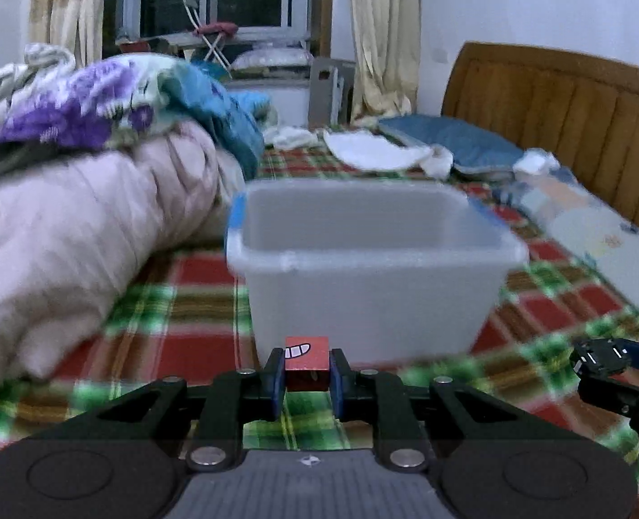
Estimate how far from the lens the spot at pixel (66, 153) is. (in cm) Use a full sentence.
Looking through the camera, the spot at pixel (66, 153) is about 32.8 centimeters away.
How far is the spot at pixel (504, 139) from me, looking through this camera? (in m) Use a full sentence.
The camera is separated from the spot at pixel (504, 139) by 1.052 meters.
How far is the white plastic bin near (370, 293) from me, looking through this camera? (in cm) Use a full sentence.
From the lens, the white plastic bin near (370, 293) is about 26.6 centimeters away.
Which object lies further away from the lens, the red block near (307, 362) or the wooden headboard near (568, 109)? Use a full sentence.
Of the red block near (307, 362) and the wooden headboard near (568, 109), the one sitting further away is the wooden headboard.
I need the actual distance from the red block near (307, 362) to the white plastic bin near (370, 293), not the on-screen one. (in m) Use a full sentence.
distance from the red block near (307, 362) to the white plastic bin near (370, 293) is roughly 0.145 meters
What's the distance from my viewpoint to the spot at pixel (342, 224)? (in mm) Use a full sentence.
The camera is separated from the spot at pixel (342, 224) by 415 millimeters.
